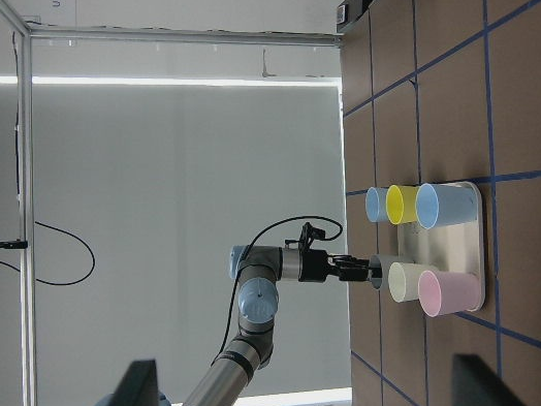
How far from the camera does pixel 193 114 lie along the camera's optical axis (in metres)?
2.435

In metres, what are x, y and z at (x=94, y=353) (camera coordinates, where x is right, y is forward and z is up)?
(-0.858, 2.345, -0.735)

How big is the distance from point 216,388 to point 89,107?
1902 millimetres

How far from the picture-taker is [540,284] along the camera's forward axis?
0.668 metres

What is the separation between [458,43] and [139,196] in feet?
6.049

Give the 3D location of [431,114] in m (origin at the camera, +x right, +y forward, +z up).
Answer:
(0.315, 0.944, 0.175)

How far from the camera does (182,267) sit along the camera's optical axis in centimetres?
241.2

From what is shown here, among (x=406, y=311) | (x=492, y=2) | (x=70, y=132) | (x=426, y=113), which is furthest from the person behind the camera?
(x=70, y=132)

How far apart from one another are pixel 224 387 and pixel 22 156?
0.871 metres

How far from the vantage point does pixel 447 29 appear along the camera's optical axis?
87.6 cm

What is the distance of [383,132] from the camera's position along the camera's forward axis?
1.171 m

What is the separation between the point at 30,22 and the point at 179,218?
49.24 inches

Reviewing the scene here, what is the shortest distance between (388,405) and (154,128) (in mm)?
1731

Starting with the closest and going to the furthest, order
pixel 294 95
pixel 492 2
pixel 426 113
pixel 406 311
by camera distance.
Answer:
pixel 492 2 → pixel 426 113 → pixel 406 311 → pixel 294 95

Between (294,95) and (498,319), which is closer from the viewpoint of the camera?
(498,319)

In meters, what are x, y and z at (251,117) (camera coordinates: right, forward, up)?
(-0.099, 2.481, 0.444)

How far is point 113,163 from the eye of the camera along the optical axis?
2.374 m

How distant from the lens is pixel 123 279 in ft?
7.763

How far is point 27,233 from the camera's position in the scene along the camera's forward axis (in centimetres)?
130.5

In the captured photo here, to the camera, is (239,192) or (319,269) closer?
(319,269)

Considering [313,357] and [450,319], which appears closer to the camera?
[450,319]

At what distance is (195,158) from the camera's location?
243.0cm

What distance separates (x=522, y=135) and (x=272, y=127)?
1.863 meters
